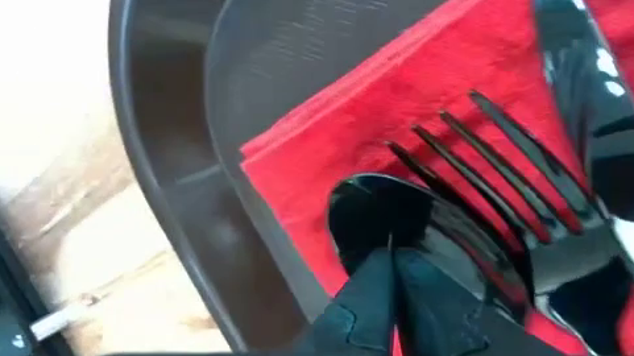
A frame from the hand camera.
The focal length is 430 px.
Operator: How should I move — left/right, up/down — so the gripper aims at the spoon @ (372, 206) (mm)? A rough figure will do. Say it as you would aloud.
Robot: left by seven millimetres, up by seventeen millimetres
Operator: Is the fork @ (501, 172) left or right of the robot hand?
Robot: right
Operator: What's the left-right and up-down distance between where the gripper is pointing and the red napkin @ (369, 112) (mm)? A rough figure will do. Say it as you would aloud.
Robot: left by eight millimetres, up by thirty-nine millimetres
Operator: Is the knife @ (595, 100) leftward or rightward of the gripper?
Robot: right
